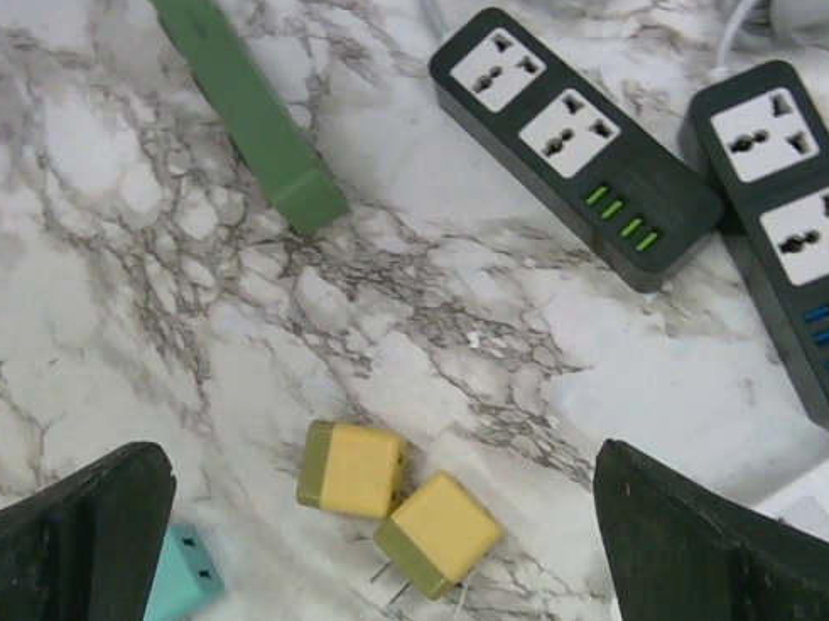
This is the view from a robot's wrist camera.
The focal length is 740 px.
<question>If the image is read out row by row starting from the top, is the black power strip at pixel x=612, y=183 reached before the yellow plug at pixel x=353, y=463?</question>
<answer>Yes.</answer>
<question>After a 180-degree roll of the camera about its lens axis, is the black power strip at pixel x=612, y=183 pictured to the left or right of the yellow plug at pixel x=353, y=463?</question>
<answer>Left.</answer>
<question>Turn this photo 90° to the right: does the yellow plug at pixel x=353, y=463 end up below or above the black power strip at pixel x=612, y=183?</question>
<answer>Above.</answer>
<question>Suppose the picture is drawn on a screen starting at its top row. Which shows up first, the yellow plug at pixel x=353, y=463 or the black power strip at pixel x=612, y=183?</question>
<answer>The black power strip.</answer>
